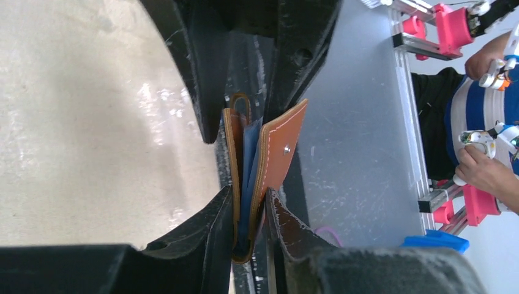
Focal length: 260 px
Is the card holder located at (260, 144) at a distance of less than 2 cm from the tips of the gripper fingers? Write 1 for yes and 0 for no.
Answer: 0
